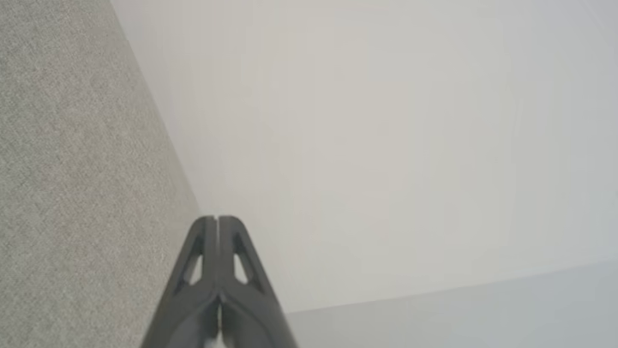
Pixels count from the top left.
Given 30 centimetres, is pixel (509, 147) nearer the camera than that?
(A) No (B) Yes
(A)
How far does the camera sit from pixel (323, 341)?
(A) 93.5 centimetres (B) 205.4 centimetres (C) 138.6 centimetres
(A)
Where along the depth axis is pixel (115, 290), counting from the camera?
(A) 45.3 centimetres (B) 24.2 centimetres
(B)
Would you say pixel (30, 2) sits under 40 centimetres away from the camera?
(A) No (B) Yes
(B)
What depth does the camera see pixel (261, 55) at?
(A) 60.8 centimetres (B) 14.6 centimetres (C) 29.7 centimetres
(A)
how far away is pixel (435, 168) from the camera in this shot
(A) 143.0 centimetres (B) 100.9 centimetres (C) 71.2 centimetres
(C)
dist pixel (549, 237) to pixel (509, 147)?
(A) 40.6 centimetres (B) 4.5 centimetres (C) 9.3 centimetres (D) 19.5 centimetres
(D)
